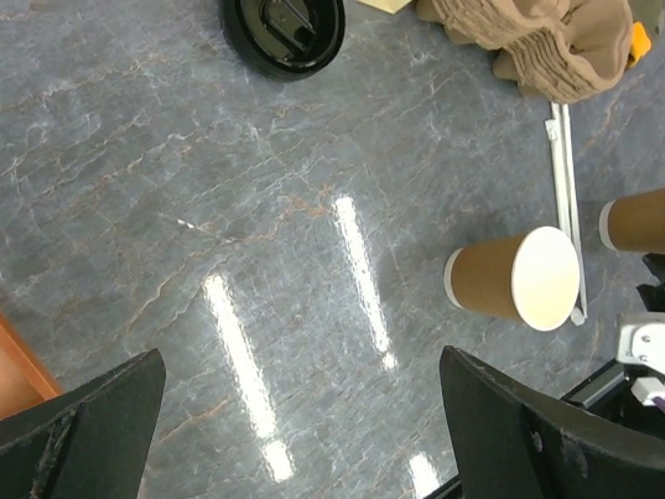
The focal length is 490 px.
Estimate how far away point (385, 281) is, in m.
0.441
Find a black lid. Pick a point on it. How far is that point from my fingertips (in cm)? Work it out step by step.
Where the fingertips would meet: pixel (300, 359), depth: about 14.9 cm
Black lid: pixel (289, 37), depth: about 36.1 cm
Forward = object depth - fingertip depth = 36.1 - 14.9 = 21.2 cm
Right of the fingertips: about -1.1 cm
Down from the fingertips: about -21.4 cm
Straight-line distance = sqrt(forward^2 + right^2 + down^2) = sqrt(21.2^2 + (-1.1)^2 + (-21.4)^2) = 30.1 cm
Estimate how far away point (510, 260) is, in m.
0.395
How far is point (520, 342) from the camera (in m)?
0.535
